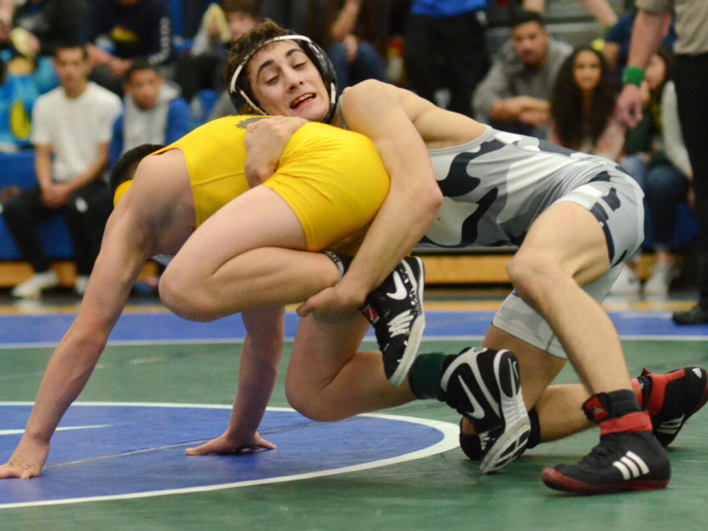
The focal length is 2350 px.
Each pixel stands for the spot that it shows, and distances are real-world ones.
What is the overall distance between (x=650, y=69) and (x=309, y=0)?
2615mm

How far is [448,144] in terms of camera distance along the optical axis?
17.6 feet

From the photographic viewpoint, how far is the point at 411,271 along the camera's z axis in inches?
206

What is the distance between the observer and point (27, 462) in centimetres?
514

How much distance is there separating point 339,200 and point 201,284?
1.16 ft

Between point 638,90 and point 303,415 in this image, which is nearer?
point 303,415

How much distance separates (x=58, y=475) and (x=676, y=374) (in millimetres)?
1478

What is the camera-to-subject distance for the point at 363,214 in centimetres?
509

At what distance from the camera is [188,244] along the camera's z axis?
4.94 metres

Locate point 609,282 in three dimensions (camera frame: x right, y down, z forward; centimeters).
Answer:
(58, 4, 538)

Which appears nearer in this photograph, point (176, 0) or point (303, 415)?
point (303, 415)

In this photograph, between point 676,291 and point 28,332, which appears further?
point 676,291

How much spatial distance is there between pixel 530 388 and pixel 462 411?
19.2 inches

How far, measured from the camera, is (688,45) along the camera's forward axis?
982 centimetres

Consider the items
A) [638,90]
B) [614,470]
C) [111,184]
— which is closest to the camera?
[614,470]

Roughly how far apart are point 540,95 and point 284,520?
33.6 ft

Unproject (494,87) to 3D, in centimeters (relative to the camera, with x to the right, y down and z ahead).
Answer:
(86, -108, 1434)

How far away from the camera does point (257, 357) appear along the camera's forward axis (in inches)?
225

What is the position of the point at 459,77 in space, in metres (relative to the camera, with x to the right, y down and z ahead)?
(0.67, -1.19, 14.88)

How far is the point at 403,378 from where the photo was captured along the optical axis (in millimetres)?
4902

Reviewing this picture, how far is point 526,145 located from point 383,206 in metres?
0.56

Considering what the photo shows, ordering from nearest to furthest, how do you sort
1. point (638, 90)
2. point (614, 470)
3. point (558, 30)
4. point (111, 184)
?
point (614, 470) < point (111, 184) < point (638, 90) < point (558, 30)

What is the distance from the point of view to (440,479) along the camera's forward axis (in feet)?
16.1
